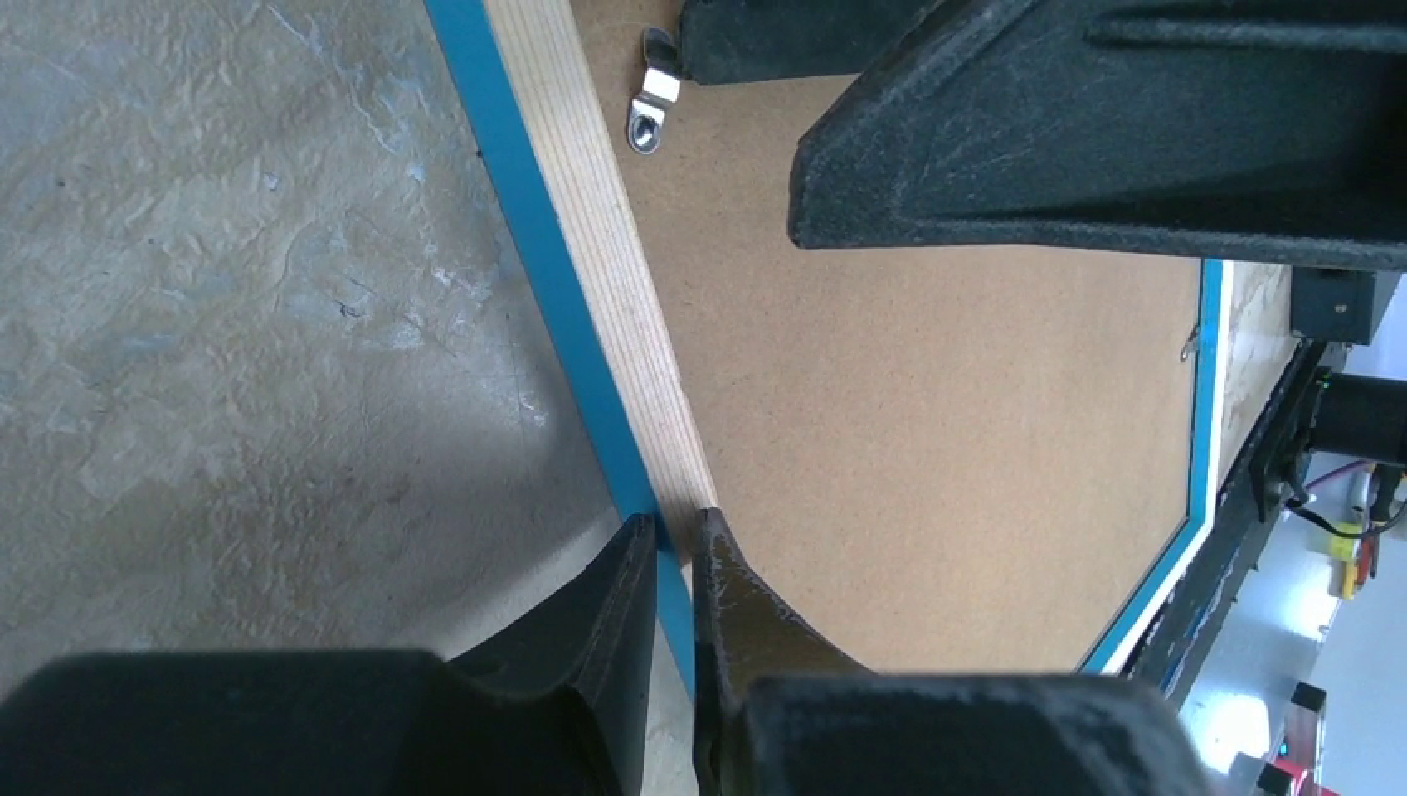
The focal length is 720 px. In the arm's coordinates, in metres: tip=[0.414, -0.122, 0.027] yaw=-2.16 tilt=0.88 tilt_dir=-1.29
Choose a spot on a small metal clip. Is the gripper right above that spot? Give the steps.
Small metal clip: pixel (657, 98)
Going straight down, the gripper lands at: (637, 505)
Gap right in the picture ≈ -0.001 m
Gap up in the picture ≈ 0.085 m
Picture right, in the arm's axes = (cos(yaw), sin(yaw)) = (cos(-2.16), sin(-2.16)) = (-0.556, -0.831)
Picture up, in the arm's axes = (-sin(yaw), cos(yaw)) = (0.831, -0.556)
Move = gap right · picture right + gap up · picture up = -0.001 · (-0.556, -0.831) + 0.085 · (0.831, -0.556) = (0.071, -0.046) m
Target = tip + move = (0.414, -0.122) + (0.071, -0.046) = (0.485, -0.168) m
Length of the move = √(0.071² + (-0.046)²) = 0.085 m
Lined up (within 0.02 m)? 0.085 ≥ 0.02, so no
